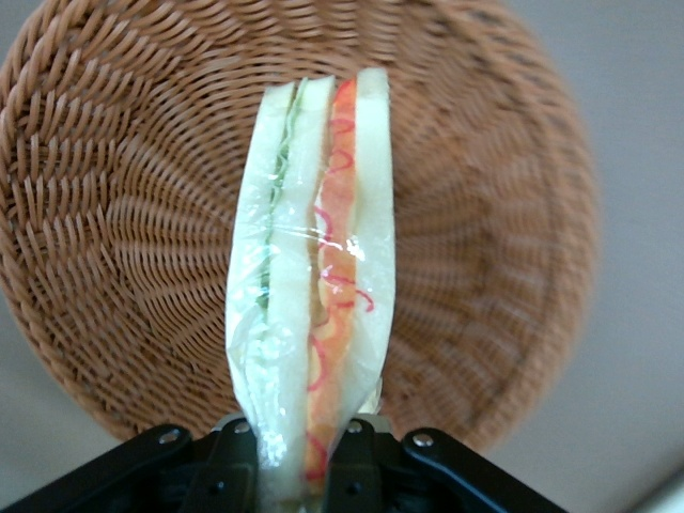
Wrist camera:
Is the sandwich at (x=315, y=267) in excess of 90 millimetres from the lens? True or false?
True.
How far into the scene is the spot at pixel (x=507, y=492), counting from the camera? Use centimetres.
Approximately 9.1 centimetres.
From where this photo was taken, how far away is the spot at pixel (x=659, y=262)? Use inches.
Approximately 9.4 inches.
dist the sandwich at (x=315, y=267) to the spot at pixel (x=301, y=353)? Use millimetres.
Approximately 26 millimetres.
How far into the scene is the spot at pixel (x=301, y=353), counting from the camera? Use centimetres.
Approximately 11.7 centimetres.
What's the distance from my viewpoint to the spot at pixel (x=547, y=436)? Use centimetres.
Approximately 28.3 centimetres.
